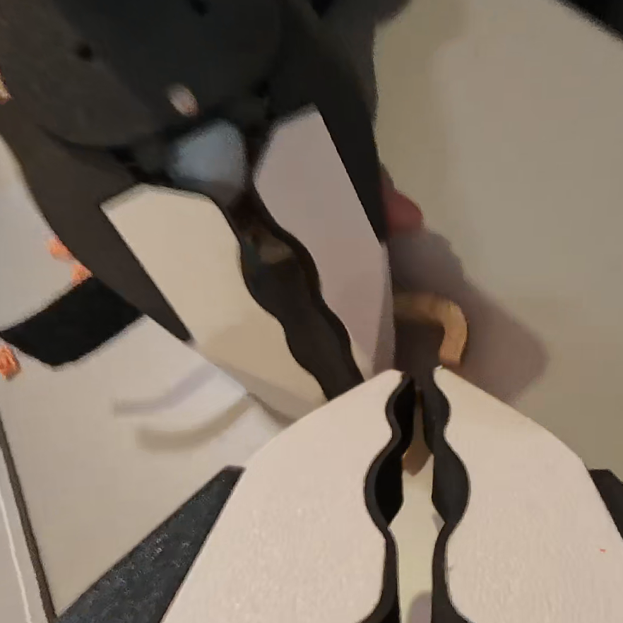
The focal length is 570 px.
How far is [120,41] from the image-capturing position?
168 millimetres

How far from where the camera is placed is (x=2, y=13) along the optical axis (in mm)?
164

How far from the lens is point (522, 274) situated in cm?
20.7

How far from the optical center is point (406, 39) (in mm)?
319

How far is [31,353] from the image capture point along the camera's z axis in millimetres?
221

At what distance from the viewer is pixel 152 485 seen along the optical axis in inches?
8.76

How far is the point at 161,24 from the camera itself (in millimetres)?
169

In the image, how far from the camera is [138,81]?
16.8 centimetres

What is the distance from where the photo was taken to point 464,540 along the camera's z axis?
73 millimetres
